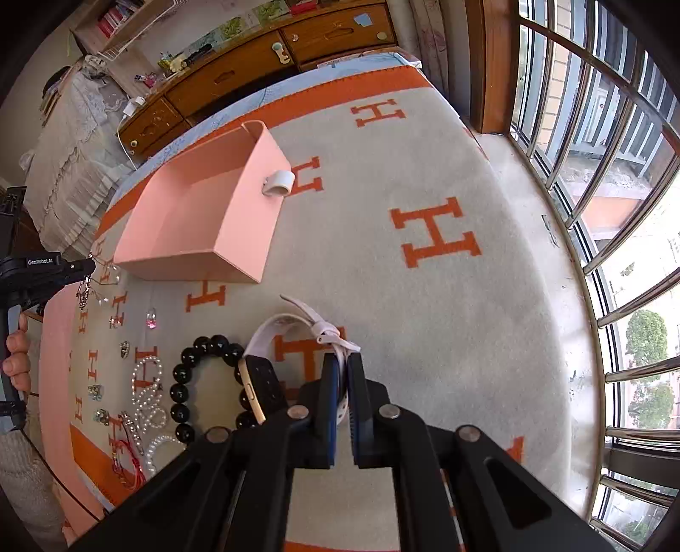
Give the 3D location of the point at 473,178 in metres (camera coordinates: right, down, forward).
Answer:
(0.092, -0.080, 0.152)

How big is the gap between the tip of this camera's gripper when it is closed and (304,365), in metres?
0.027

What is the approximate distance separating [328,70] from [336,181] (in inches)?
10.51

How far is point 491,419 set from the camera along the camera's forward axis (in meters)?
0.104

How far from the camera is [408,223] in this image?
0.155 metres

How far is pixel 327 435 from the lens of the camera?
6.7 cm

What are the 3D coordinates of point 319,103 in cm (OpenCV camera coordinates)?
(-2.5, -21.6, 23.9)

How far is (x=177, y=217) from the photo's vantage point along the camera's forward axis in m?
0.238

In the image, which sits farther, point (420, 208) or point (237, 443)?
point (420, 208)

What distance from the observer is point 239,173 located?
226 mm

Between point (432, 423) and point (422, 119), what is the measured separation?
23.2 centimetres

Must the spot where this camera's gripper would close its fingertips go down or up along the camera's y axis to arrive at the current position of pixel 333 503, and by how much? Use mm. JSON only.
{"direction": "down", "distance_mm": 82}

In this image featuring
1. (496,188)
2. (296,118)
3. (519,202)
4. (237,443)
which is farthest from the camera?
(519,202)

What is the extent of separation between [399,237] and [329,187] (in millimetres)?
70

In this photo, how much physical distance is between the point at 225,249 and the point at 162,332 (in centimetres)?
12.3

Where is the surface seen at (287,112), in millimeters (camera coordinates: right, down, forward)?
(-64, -216, 252)

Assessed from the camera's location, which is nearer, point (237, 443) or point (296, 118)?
point (237, 443)

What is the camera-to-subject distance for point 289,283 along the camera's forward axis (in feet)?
0.543

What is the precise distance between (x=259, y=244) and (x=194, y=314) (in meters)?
0.081

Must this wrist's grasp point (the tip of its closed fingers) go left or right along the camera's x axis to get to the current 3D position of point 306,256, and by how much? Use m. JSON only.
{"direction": "left", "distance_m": 0.024}

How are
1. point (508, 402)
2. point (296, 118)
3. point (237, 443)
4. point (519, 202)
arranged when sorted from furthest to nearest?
point (519, 202) → point (296, 118) → point (508, 402) → point (237, 443)

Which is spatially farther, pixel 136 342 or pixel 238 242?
pixel 136 342

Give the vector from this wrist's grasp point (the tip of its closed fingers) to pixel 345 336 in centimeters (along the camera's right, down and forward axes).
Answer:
(0.2, -1.2, 1.4)

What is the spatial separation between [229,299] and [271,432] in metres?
0.133

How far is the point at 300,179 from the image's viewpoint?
0.197 meters

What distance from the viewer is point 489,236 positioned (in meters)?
0.136

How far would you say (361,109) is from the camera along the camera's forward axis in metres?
0.213
